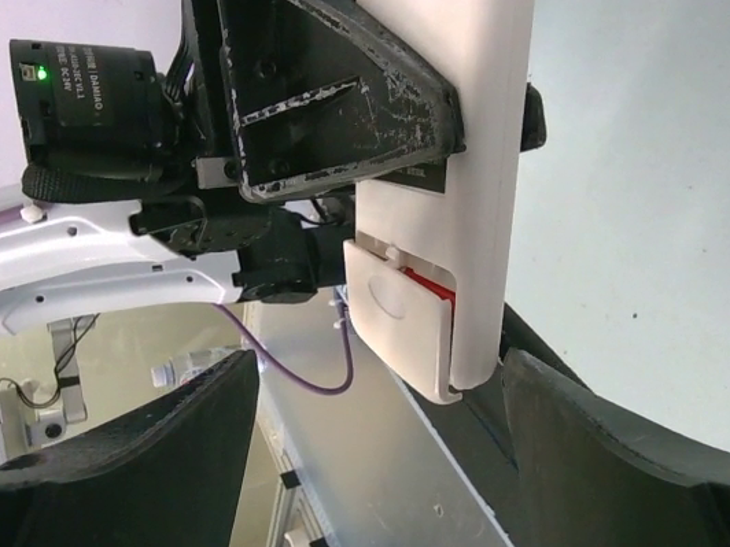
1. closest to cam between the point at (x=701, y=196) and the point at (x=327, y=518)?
The point at (x=701, y=196)
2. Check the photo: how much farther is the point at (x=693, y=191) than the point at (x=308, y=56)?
Roughly 118 mm
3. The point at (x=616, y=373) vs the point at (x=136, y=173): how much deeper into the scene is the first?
Roughly 77 mm
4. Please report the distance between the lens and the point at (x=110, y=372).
Roughly 1006 mm
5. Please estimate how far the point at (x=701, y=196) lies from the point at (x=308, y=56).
Roughly 221 mm
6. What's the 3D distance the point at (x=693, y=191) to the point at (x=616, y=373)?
Roughly 117 mm
